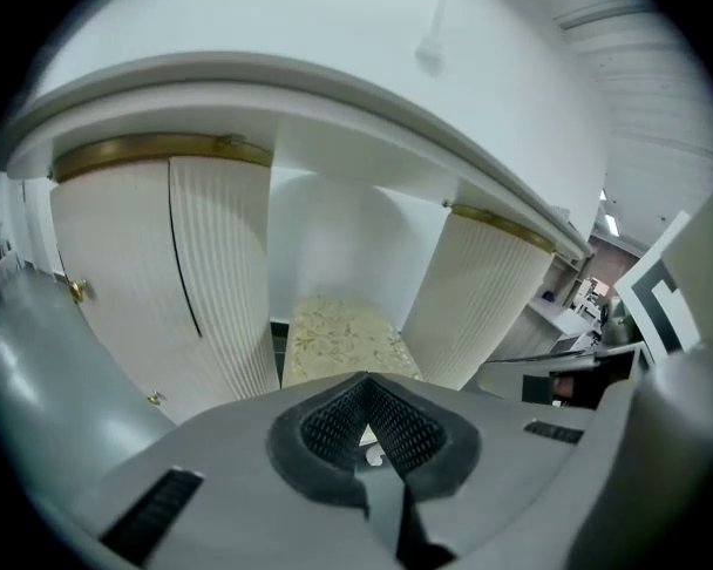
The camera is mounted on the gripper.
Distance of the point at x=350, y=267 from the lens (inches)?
around 26.9 inches
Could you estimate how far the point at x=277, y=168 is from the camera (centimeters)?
around 48.0 centimeters
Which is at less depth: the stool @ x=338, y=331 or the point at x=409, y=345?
the stool @ x=338, y=331
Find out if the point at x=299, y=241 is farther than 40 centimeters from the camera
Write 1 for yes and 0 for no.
1
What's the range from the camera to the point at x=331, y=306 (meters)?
around 0.418 meters
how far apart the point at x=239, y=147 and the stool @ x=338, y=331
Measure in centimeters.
around 33.2 centimeters
